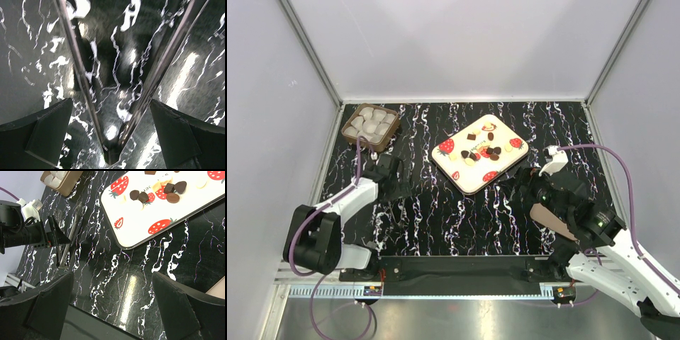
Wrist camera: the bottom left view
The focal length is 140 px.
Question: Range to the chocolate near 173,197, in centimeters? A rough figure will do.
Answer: The camera is separated from the chocolate near 173,197 by 37 cm.

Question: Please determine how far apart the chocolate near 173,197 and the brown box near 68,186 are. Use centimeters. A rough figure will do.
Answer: The 3D distance between the chocolate near 173,197 and the brown box near 68,186 comes to 45 cm.

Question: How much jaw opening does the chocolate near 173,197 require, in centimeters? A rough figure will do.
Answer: The real width of the chocolate near 173,197 is roughly 3 cm.

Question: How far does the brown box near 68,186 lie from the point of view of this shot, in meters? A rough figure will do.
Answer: From the lens, the brown box near 68,186 is about 0.60 m away.

